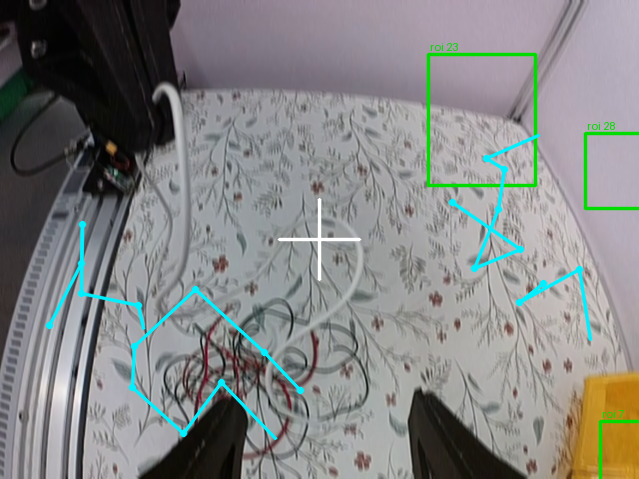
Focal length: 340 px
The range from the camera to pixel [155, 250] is thirty-seven centimetres.
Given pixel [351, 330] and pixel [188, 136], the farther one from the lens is pixel [188, 136].
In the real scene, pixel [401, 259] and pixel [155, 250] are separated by twenty-nine centimetres, point to point.
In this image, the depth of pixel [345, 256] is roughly thirty-nine centimetres.
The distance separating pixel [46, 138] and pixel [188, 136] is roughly twenty-nine centimetres.
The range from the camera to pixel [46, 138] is forty-five centimetres.
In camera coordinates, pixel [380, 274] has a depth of thirty-nine centimetres.
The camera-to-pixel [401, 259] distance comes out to forty centimetres.
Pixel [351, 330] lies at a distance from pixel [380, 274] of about eight centimetres.
